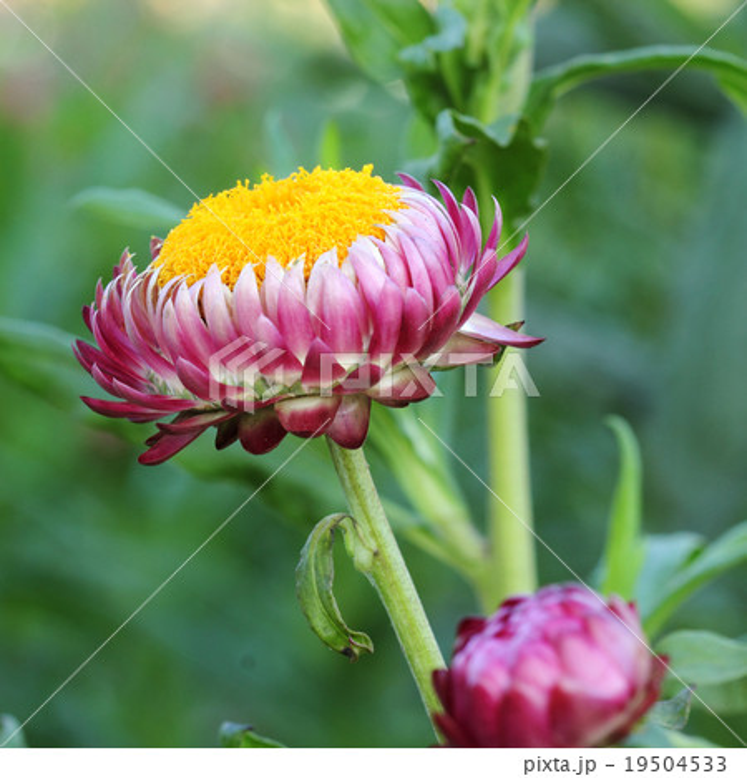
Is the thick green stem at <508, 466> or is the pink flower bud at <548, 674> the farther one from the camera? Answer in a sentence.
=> Comparing how far the thick green stem at <508, 466> and the pink flower bud at <548, 674> are from the camera, the farther is the thick green stem.
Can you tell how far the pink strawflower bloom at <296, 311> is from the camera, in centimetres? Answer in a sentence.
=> The z-distance from the camera to the pink strawflower bloom at <296, 311> is 15.2 cm.
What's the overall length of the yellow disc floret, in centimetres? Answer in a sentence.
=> The true length of the yellow disc floret, not its pixel size, is 2.4 cm.
